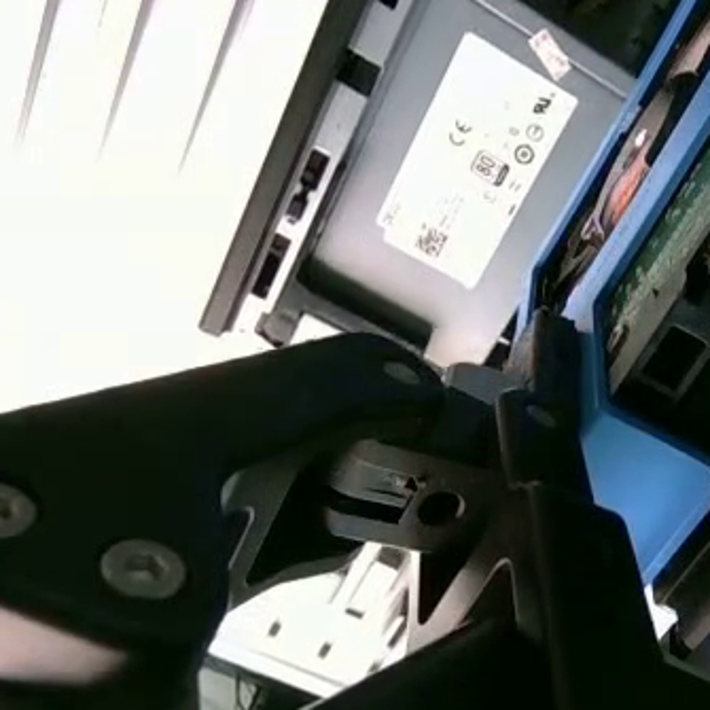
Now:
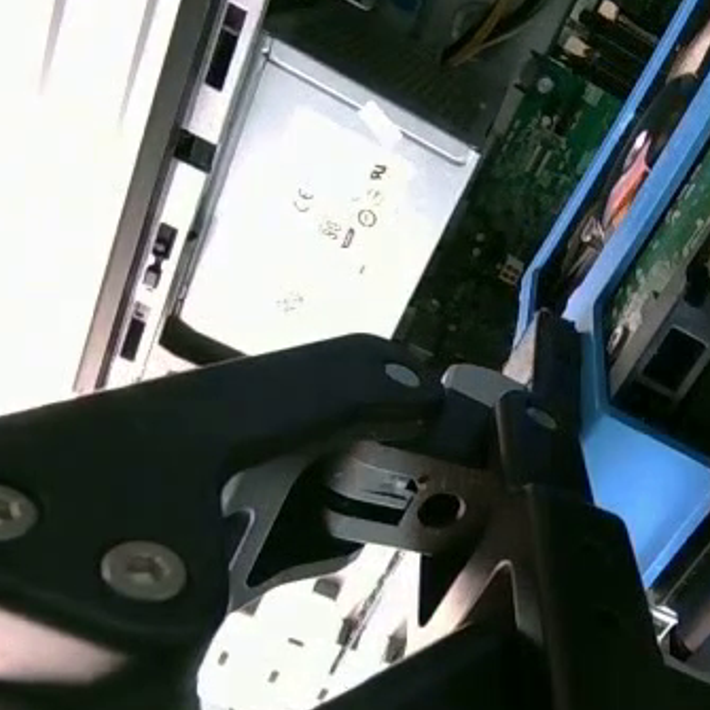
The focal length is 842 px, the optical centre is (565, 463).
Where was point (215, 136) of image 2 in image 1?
[380, 58]
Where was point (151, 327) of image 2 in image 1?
[288, 262]
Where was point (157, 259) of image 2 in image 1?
[304, 189]
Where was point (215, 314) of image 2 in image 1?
[353, 252]
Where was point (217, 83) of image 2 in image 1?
[390, 1]
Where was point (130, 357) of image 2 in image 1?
[262, 294]
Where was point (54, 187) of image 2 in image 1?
[145, 129]
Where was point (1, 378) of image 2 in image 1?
[71, 329]
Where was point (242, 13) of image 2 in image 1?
out of view
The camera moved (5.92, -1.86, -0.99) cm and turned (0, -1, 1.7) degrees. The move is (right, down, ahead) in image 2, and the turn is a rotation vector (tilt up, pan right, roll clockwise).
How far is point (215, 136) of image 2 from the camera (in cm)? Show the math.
Same point in image 1: (380, 58)
Lens distortion: small
Without the rotation = (380, 58) rotated by (0, 1, -1.7) degrees = (383, 65)
Disparity in x = 383 - 215 = 168 px
Pixels from centre = 383 - 565 = -182 px
Depth = (focal length * move right - pixels from centre * move ahead) / disparity = (842 * 5.92 - (-182) * (-0.99)) / 168 = (4984.64 - 180.18) / 168 = 4804.46 / 168 = 28.6 cm
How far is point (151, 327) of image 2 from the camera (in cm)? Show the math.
Same point in image 1: (288, 262)
Lens distortion: small
Without the rotation = (288, 262) rotated by (0, 1, -1.7) degrees = (298, 271)
Disparity in x = 298 - 151 = 147 px
Pixels from centre = 298 - 565 = -267 px
Depth = (focal length * move right - pixels from centre * move ahead) / disparity = (842 * 5.92 - (-267) * (-0.99)) / 147 = (4984.64 - 264.33) / 147 = 4720.31 / 147 = 32.1 cm
